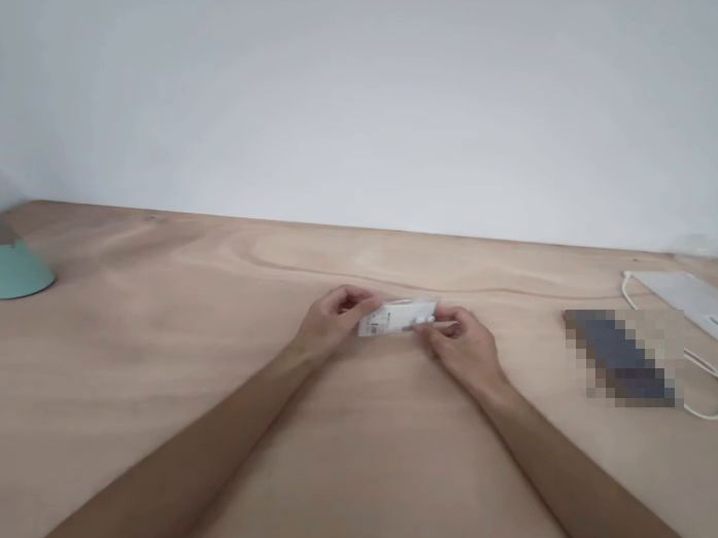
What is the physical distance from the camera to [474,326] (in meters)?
0.375

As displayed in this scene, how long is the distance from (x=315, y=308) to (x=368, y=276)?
6.66 inches

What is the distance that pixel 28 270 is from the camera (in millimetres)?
446

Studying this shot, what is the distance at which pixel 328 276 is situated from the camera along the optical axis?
0.525 metres

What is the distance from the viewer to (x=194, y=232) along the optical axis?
58.1 cm

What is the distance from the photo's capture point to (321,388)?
369 mm

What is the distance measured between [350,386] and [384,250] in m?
0.310

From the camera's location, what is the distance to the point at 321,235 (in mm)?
610

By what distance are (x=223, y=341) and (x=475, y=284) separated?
15.29 inches

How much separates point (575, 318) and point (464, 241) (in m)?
0.276

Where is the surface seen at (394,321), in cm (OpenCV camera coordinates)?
(4.5, 8.6, 40.8)

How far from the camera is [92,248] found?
52.7cm

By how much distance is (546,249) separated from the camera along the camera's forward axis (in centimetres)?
67.3

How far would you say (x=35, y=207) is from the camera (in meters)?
0.638

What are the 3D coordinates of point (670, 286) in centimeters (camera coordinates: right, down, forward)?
(59.2, 4.5, 57.6)

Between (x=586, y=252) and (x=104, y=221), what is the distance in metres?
0.953

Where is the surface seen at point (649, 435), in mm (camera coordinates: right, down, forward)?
(313, 236, 347)

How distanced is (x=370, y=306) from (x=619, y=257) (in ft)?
2.074
